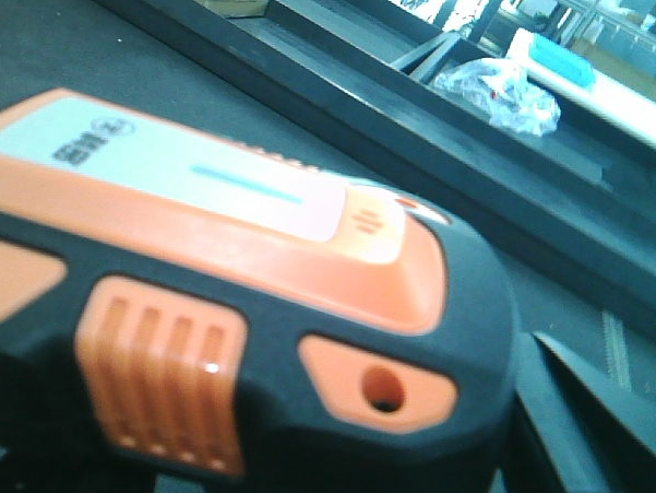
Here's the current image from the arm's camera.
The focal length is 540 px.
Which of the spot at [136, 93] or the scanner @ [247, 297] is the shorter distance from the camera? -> scanner @ [247, 297]
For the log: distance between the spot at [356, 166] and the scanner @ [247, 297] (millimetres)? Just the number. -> 682
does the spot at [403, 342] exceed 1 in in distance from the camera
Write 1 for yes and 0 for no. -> 1
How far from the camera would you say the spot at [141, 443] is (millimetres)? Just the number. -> 69
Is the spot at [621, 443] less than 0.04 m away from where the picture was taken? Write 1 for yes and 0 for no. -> 0
